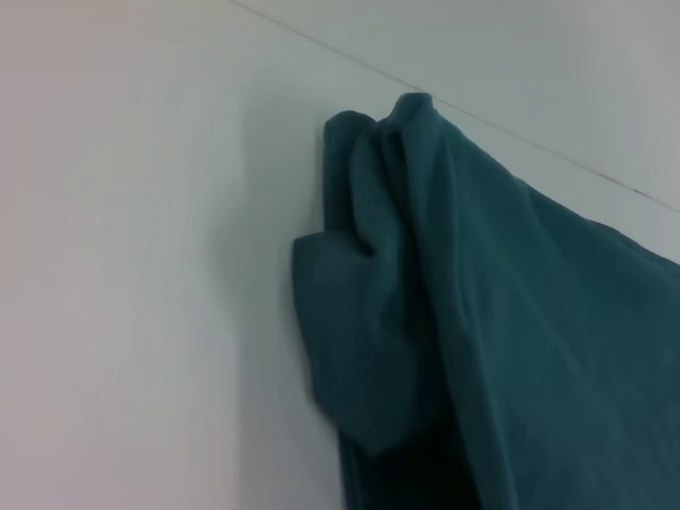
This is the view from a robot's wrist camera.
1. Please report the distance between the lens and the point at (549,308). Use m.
0.284 m
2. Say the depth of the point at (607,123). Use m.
0.475 m
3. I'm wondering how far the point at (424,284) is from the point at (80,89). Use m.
0.132 m
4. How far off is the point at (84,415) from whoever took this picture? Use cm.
18.0 cm
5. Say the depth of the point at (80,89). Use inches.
9.3 in
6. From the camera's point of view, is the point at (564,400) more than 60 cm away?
nope
